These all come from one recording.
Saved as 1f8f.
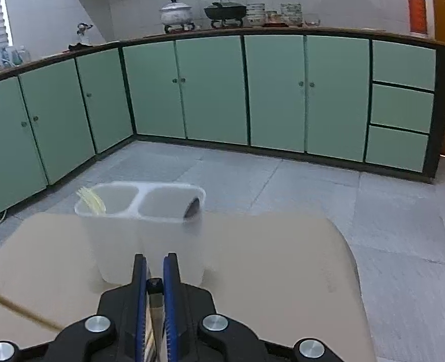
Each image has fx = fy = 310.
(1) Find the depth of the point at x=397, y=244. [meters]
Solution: 1.17 m.
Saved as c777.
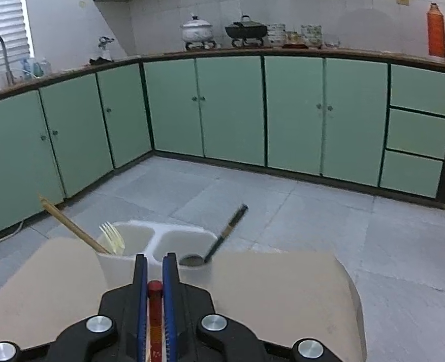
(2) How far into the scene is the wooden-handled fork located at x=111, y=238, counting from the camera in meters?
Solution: 0.40 m.
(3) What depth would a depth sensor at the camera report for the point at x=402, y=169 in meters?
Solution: 1.57 m.
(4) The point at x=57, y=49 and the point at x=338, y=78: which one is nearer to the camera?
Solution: The point at x=338, y=78.
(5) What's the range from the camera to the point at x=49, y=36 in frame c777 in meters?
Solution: 1.94 m.
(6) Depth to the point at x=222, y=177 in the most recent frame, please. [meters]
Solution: 2.06 m.
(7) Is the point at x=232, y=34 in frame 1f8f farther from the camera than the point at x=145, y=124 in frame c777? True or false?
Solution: False.
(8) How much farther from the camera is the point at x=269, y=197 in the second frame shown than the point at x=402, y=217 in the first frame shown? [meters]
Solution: 0.44 m.
